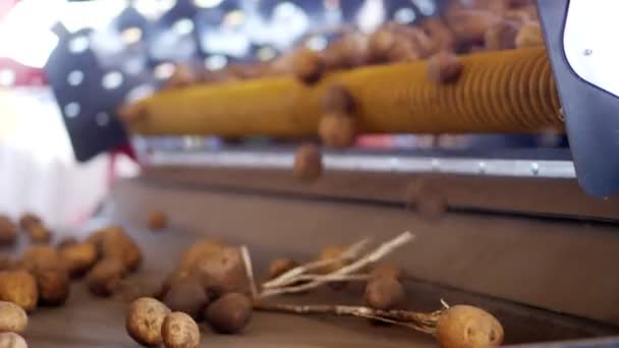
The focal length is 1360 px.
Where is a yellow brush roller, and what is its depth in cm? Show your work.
Pixel: (375, 97)
Opposite edges: (130, 124), (555, 91)
Span in the image = sqrt((555 - 130)^2 + (124 - 91)^2) = 426 px
True span ≈ 64.0 cm
Depth = focal length * true span / span in the image = 1360 * 64.0 / 426 = 204.3 cm
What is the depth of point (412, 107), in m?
1.997
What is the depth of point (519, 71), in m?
1.781
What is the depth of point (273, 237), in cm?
240.0
